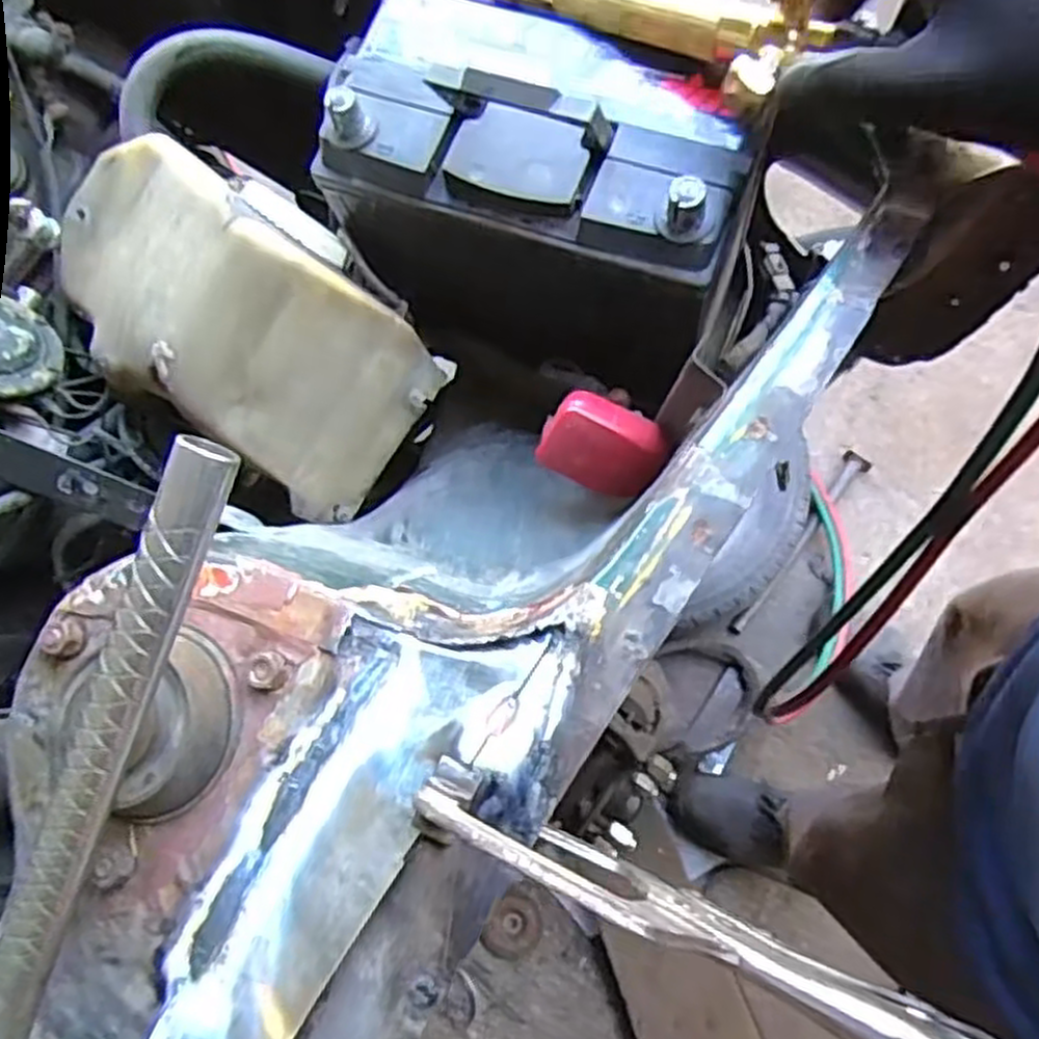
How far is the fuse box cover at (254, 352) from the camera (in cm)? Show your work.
Opposite edges: (73, 196), (406, 439)
Physical size: about 25.3 cm
Apparent size = sqrt((406 - 73)^2 + (439 - 196)^2) = 412 px
Focal length: about 820 px
Depth = focal length * physical size / apparent size = 820 * 25.3 / 412 = 50.4 cm
